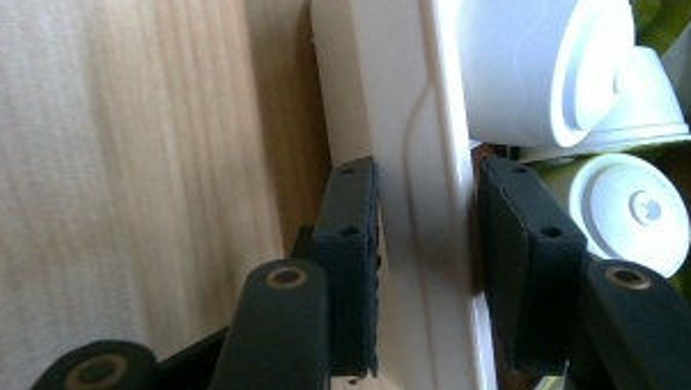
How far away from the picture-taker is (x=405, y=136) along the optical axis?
3.48 inches

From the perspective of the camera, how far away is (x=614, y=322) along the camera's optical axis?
2.29 inches

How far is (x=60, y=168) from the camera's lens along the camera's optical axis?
0.313 ft

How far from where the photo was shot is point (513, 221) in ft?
0.248

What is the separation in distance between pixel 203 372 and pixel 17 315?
43 mm

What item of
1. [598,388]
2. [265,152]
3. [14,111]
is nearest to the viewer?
[598,388]

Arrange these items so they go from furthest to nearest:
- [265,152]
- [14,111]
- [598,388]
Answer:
1. [265,152]
2. [14,111]
3. [598,388]

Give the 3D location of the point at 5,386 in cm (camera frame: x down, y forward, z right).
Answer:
(3.2, 8.8, -5.7)

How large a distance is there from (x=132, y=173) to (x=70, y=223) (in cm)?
1.6

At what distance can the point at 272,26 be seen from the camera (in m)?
0.141

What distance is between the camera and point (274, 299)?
0.213 ft

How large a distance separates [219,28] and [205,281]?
62 mm

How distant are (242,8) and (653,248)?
12.1cm

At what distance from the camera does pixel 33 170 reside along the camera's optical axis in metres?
0.092

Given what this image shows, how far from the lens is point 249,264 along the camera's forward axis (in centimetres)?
13.3

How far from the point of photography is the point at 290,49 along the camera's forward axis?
0.480 feet

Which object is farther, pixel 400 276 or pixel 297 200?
pixel 297 200

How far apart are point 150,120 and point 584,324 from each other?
9.3cm

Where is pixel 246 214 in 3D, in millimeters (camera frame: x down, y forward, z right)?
(5, 132, -25)

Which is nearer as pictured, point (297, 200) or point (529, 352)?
point (529, 352)

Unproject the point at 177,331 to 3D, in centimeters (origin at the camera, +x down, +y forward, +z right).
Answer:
(3.1, 11.5, -3.7)
